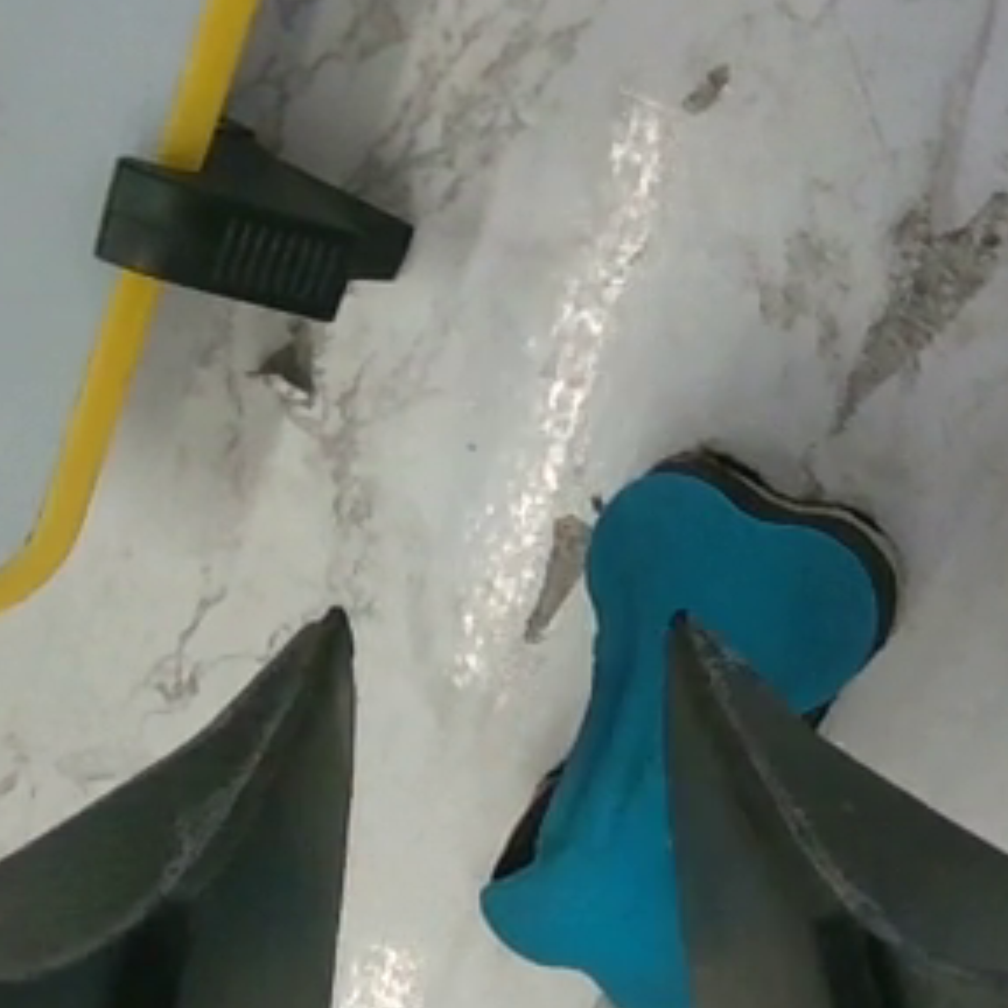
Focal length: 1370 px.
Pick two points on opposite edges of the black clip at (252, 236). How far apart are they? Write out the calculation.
Real size ~ 2.0 cm
Endpoints: (233, 300), (276, 159)
Apparent size = sqrt((276 - 233)**2 + (300 - 159)**2) = 147 px
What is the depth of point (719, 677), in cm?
12.8
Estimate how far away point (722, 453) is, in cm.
18.6
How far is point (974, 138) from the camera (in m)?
0.166
